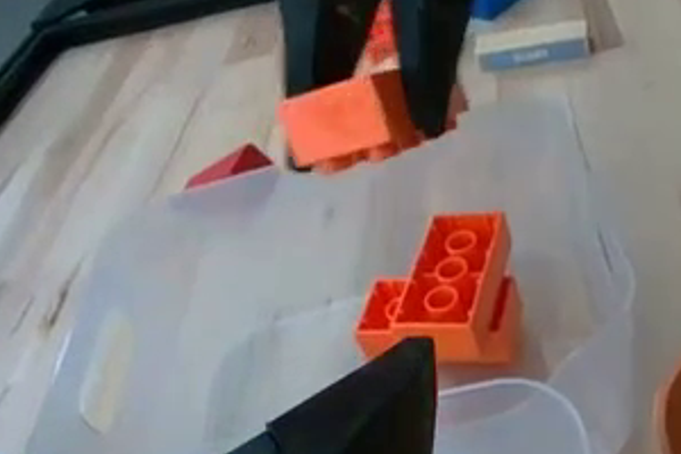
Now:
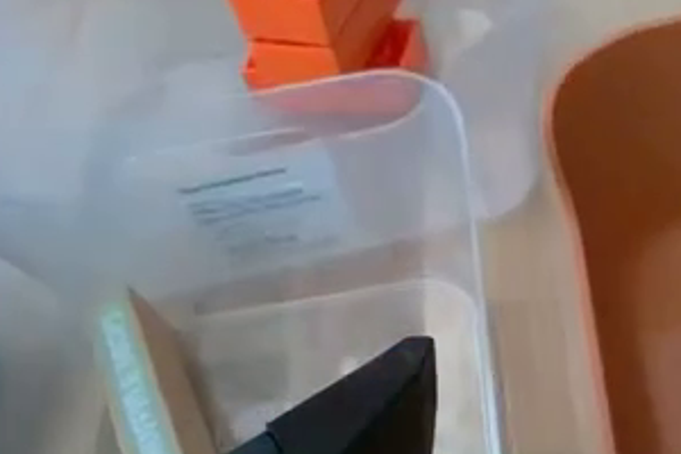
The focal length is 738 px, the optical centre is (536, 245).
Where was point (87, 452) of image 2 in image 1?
out of view
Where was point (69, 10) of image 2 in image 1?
[187, 257]
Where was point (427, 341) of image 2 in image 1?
on the gripper
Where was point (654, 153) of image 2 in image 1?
out of view
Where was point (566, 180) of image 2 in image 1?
out of view
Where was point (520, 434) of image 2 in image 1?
out of view
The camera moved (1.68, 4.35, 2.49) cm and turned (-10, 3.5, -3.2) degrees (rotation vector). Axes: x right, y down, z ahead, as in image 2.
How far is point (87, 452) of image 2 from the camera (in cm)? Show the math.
Match in image 1: out of view, so can't triangulate
Depth ≈ 21.9 cm
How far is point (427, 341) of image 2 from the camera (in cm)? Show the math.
Match in image 1: it moves with the camera, so can't triangulate
Depth ≈ 10.5 cm
